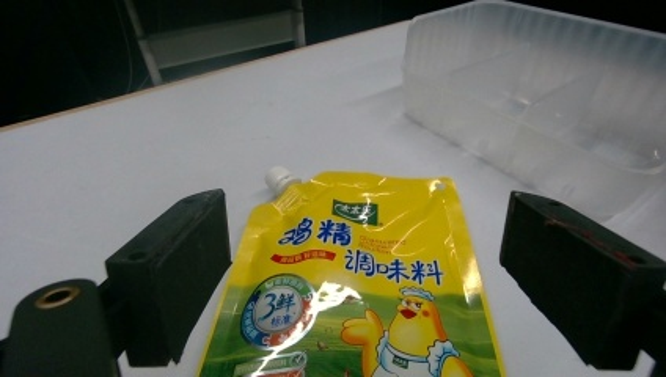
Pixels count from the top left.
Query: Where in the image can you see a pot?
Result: Not in view.
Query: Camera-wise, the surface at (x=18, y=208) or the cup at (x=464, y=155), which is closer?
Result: Cup not visible.
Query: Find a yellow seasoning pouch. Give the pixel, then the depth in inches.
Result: (x=354, y=289), 7 inches
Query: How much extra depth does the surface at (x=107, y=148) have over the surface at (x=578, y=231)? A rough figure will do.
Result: About 10 inches.
